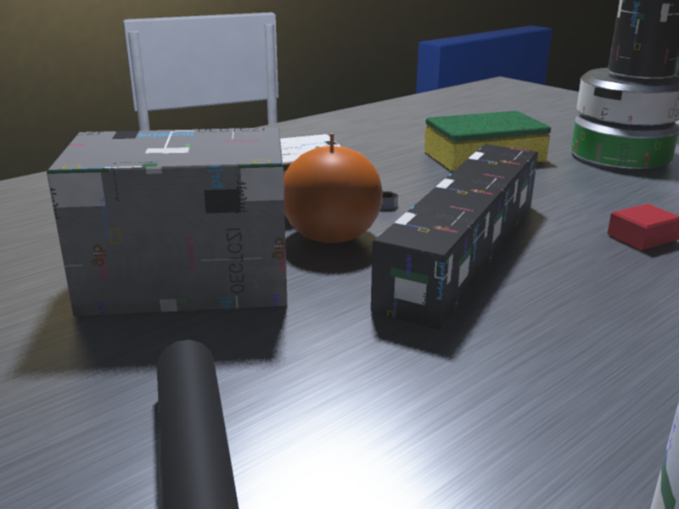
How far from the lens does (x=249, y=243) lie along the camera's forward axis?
1.197 feet

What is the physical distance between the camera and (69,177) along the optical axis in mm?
340

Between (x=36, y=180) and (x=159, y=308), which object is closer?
(x=159, y=308)

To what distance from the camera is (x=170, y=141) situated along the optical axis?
0.382 meters

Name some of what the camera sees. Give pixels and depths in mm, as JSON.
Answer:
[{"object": "sponge", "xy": [481, 130], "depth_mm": 587}, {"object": "nut", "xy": [389, 200], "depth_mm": 508}]

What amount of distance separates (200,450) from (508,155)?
1.072 feet

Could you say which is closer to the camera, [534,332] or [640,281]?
[534,332]

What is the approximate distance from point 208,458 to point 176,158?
0.169 meters

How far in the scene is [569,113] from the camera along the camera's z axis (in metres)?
0.766

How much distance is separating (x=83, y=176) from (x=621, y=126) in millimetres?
440

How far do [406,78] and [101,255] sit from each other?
271.1cm

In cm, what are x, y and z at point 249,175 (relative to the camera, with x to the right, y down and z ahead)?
(-4.5, -3.9, 34.9)

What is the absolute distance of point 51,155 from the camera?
2.492 metres

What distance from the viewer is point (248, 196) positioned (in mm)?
354

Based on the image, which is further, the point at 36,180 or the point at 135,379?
the point at 36,180

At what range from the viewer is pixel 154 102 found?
1.965 metres

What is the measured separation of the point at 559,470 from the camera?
0.271 m

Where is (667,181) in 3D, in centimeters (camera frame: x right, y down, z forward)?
(26.6, -6.0, 57.0)
